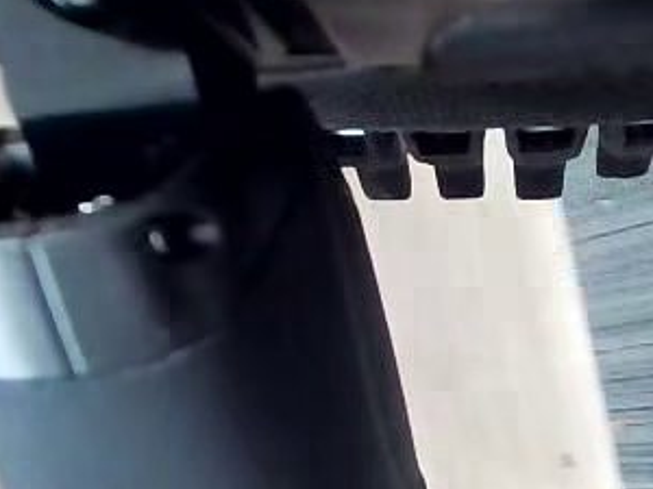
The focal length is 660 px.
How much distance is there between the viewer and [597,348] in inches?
24.25

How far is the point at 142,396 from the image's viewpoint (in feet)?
0.179

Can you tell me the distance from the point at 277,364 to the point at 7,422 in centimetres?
2.1

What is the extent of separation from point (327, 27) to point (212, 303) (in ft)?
0.079

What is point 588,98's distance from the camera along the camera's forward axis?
0.220 ft

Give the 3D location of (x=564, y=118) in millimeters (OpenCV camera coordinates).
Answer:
(28, -15, 75)

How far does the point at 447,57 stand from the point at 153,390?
37 mm

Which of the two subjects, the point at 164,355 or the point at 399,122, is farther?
the point at 399,122

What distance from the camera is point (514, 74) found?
61mm

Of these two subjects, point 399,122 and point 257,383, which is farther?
point 399,122

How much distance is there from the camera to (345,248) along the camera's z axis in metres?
0.065

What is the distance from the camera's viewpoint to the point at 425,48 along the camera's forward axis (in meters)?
0.057

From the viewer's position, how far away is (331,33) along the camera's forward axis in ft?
0.185

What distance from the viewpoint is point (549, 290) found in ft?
1.988

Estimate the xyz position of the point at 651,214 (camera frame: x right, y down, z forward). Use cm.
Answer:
(30.4, -3.1, 57.9)

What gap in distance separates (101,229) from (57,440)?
19 millimetres

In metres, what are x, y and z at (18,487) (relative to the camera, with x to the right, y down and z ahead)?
(-0.025, 0.021, 0.061)

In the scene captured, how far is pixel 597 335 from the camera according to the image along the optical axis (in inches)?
24.28

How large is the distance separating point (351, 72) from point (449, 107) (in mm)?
14

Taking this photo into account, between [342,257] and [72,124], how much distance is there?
2.4 centimetres
